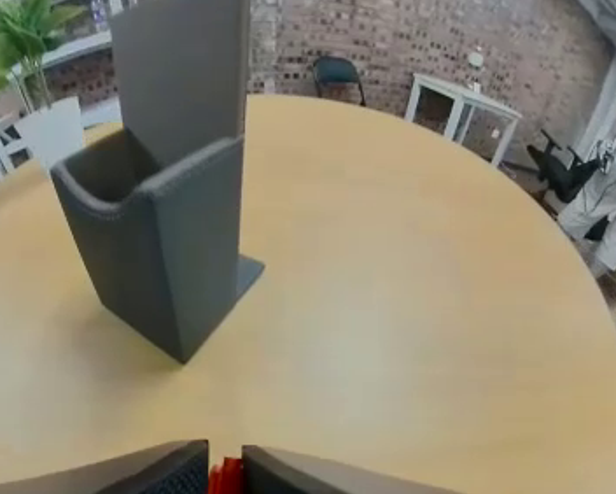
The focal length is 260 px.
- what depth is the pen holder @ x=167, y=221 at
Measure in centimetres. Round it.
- 9 cm
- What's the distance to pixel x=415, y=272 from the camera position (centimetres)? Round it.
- 22 cm
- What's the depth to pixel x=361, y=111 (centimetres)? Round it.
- 62 cm
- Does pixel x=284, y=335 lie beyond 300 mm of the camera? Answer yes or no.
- No
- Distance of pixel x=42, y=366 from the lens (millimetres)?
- 103 mm
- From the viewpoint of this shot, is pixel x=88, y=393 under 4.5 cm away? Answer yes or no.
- No
